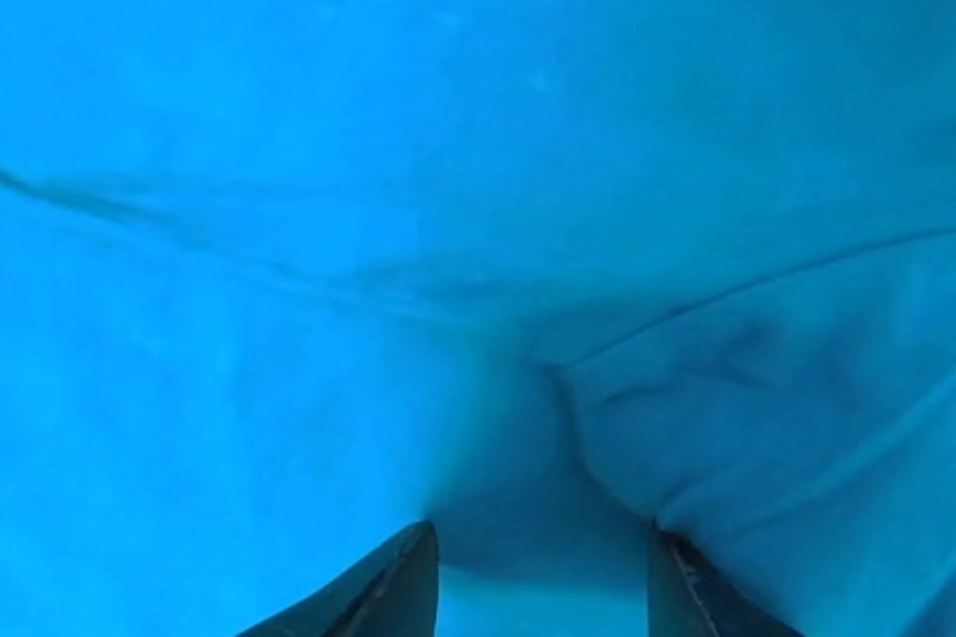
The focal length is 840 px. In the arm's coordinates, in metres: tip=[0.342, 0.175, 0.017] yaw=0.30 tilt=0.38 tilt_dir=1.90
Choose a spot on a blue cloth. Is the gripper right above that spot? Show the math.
Blue cloth: pixel (810, 252)
Going straight down, the gripper lands at: (540, 538)
Gap right in the image ≈ 0.041 m
Gap up in the image ≈ 0.053 m
Image right, in the arm's axes = (cos(yaw), sin(yaw)) = (cos(0.30), sin(0.30)) = (0.955, 0.296)
Image up, in the arm's axes = (-sin(yaw), cos(yaw)) = (-0.296, 0.955)
Move = gap right × image right + gap up × image up = 0.041 × (0.955, 0.296) + 0.053 × (-0.296, 0.955) = (0.023, 0.063) m
Target = tip + move = (0.342, 0.175) + (0.023, 0.063) = (0.365, 0.238) m
Length of the move = √(0.023² + 0.063²) = 0.067 m
Lined up (within 0.02 m)? 0.067 ≥ 0.02, so no
